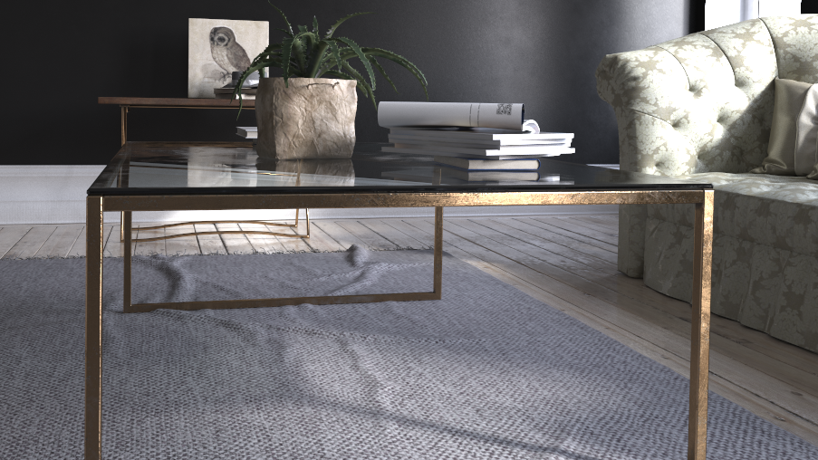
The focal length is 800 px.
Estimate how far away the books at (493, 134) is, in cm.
178.8
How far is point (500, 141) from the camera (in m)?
1.79
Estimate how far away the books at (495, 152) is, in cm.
180.2
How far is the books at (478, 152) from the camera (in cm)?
184.2
